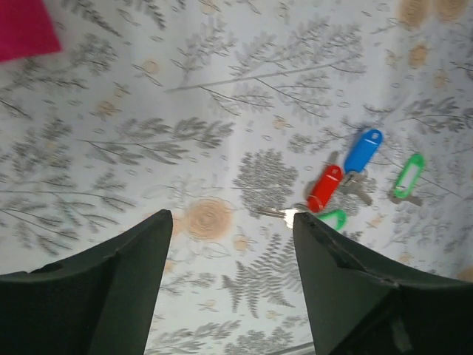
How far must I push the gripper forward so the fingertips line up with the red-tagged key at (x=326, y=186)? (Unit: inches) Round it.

3 inches.

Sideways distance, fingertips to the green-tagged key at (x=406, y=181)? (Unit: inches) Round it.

Right by 7 inches.

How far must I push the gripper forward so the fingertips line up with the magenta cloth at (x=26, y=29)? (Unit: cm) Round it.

9 centimeters.

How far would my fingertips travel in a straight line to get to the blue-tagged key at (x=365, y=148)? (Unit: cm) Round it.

17 centimeters.

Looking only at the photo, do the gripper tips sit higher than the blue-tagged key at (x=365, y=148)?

No.

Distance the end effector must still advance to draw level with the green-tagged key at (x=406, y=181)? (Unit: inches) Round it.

4 inches.

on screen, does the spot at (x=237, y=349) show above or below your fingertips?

Below.

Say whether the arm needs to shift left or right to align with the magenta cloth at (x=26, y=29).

Left.

